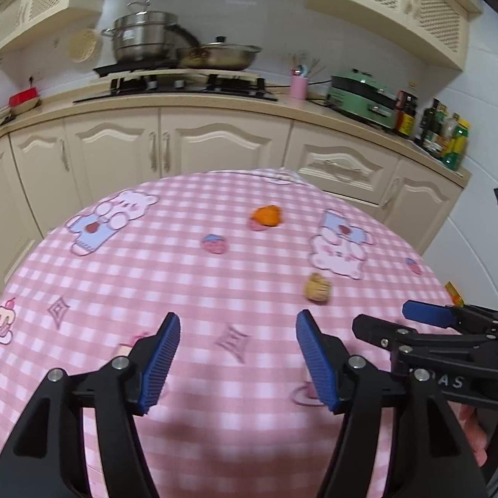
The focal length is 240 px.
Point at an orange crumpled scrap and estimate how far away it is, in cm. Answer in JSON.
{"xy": [266, 216], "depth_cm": 28.6}
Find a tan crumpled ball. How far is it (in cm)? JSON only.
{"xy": [319, 288], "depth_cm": 20.5}
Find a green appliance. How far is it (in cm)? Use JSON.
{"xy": [364, 95], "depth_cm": 60.1}
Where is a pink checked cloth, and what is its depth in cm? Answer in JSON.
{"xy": [196, 305], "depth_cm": 19.5}
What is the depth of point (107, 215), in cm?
26.7
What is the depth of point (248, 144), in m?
0.67
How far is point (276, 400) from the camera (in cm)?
14.5
